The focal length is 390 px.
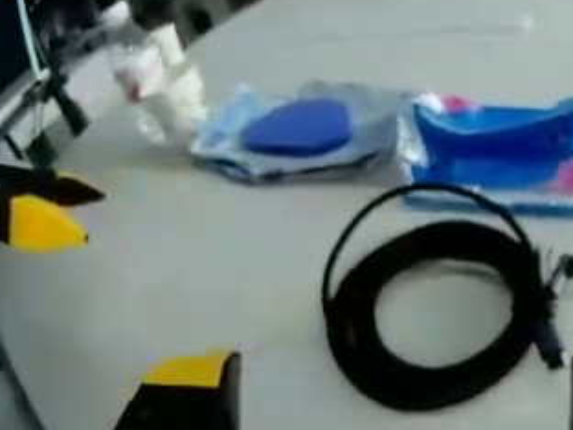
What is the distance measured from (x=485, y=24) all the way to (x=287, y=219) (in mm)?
362

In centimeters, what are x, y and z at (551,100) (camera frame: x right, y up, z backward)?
(21.1, 9.4, -25.1)

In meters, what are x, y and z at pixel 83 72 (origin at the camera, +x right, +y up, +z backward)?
(-1.101, 0.676, -1.726)

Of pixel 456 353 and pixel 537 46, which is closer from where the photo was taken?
pixel 456 353

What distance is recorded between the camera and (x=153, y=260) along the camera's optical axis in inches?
11.97

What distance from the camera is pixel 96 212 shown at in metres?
0.415

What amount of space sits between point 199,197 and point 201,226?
0.138 ft

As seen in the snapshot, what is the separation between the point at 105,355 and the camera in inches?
9.89

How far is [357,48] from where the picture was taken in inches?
18.12

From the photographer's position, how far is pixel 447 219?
21.6 centimetres

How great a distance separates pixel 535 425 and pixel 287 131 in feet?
0.946

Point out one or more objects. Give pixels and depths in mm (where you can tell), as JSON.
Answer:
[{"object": "pad pack", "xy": [291, 131], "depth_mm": 335}, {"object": "cable", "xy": [438, 313]}, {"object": "blue packet", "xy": [511, 149], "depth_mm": 213}]

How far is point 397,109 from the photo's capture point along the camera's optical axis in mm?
291

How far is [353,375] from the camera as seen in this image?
0.558 feet

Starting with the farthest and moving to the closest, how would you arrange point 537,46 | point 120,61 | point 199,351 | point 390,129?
point 120,61, point 537,46, point 390,129, point 199,351

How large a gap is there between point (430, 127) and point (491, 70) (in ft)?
0.483

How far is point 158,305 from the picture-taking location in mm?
265

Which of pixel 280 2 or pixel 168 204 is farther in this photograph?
pixel 280 2
